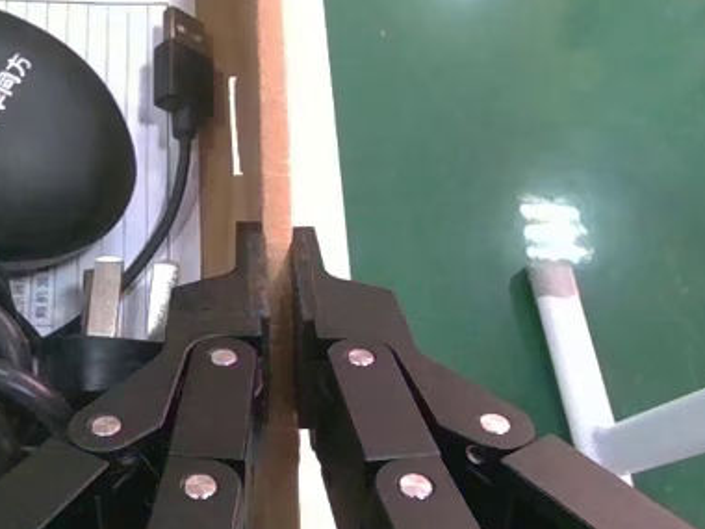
The distance between the lens and point x=498, y=275 is 1.2 m.
In this image, the depth of point x=616, y=387 is roughly 1.2 m.
Seen from the camera, point x=336, y=0 lies at a depth of 1.3 m.
Point x=661, y=73 has a depth from the camera of 1.5 m.
From the look of it, point x=438, y=73 is 1.3 m from the camera.
In camera coordinates, point x=433, y=4 has a depth of 1.3 m.
In this image, the depth of point x=496, y=169 is roughly 1.3 m.
The direct distance between point x=616, y=387 and point x=336, y=0 works out to 0.7 m.
